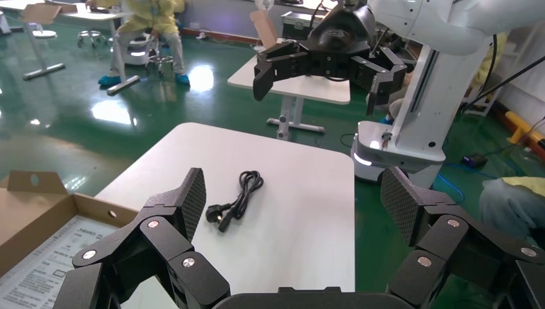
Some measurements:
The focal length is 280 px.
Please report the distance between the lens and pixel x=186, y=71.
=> Approximately 368.0 cm.
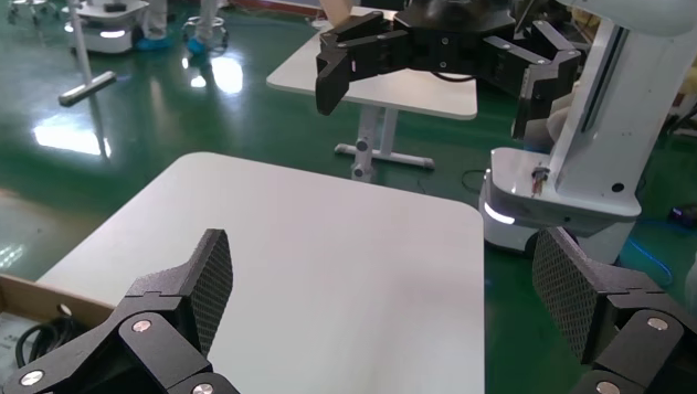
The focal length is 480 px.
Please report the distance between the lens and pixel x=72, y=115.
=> Approximately 287.8 cm.
